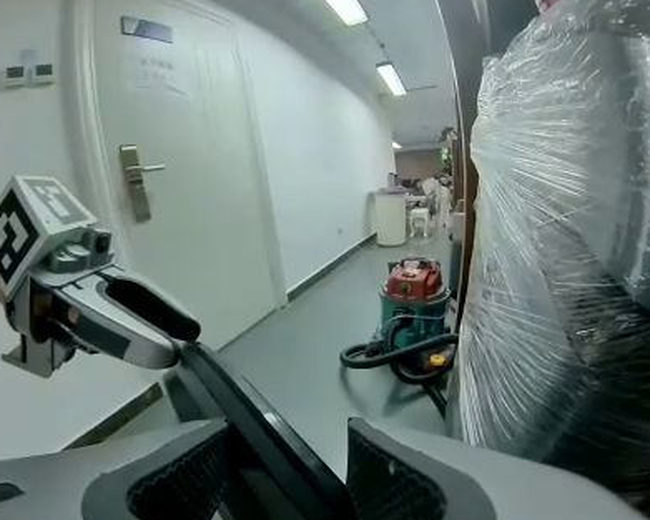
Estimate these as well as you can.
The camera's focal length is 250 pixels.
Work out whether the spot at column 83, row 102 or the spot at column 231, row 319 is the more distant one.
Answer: spot at column 231, row 319
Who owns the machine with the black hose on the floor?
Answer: The photo can't tell me that.
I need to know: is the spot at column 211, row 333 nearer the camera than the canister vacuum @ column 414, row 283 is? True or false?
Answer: False.
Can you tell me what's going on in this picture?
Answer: A gripper's-eye view of an indoor corridor shows a closed door on the left, a red and green vacuum cleaner on the floor, and something large wrapped in clear plastic on the right.
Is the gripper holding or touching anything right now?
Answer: Nothing that I can see.
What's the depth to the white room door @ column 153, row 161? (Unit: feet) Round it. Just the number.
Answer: 3
